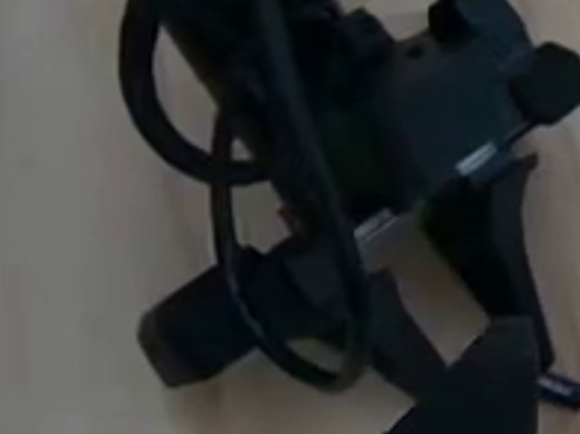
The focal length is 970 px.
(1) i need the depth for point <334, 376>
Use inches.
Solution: 12.7 in
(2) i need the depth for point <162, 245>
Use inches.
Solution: 15.3 in
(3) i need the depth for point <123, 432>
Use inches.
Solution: 14.0 in
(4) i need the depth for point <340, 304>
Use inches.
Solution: 12.4 in
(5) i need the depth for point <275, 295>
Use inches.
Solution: 12.1 in
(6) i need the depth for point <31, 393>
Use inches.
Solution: 14.3 in
